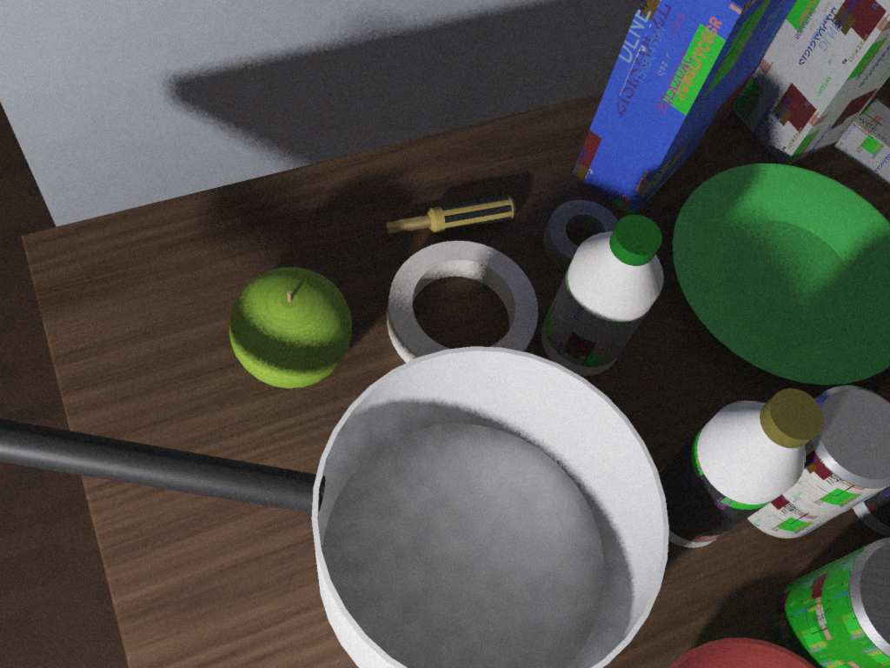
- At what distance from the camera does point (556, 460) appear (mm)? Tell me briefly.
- 649 mm.
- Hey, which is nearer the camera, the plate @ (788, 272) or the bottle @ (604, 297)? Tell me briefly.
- The bottle, by the look of it.
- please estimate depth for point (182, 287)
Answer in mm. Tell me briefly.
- Roughly 683 mm from the viewpoint.
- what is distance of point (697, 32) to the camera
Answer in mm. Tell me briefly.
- About 597 mm.
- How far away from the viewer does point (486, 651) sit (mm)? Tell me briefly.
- I'd estimate 588 mm.
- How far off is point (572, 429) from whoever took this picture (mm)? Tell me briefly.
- Looks like 605 mm.
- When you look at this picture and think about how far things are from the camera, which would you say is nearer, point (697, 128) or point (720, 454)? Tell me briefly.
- It's point (720, 454).
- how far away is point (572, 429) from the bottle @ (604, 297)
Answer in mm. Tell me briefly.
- They're about 88 mm apart.
